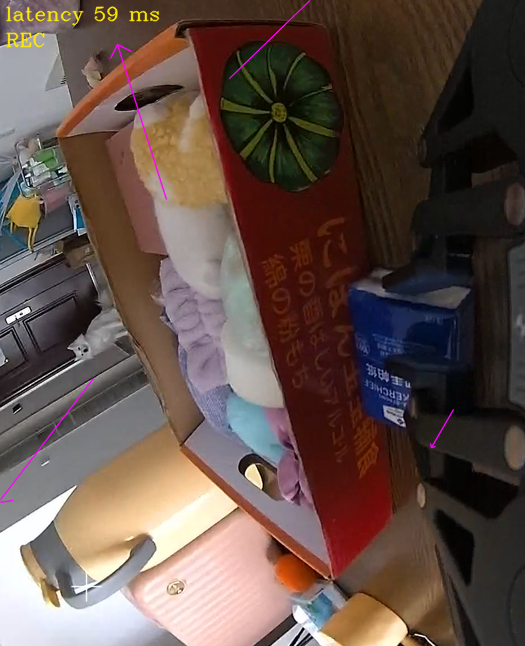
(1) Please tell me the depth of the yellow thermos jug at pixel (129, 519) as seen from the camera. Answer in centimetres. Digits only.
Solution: 39.8
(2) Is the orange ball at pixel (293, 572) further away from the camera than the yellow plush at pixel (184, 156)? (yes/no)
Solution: yes
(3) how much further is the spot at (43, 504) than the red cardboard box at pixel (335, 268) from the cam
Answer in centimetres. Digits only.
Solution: 216.3
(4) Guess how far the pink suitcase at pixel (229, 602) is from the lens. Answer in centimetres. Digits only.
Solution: 53.4
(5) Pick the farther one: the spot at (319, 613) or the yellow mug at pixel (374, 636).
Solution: spot at (319, 613)
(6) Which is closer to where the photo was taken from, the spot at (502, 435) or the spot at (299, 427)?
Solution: spot at (502, 435)
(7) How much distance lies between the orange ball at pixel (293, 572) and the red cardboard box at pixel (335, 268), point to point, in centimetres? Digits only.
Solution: 51.8
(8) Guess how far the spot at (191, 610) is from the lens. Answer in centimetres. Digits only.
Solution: 49.6
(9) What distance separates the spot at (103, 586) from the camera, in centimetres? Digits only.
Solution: 33.8
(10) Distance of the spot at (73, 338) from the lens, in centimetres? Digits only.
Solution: 439.9
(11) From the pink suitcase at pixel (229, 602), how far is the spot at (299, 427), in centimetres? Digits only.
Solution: 52.8
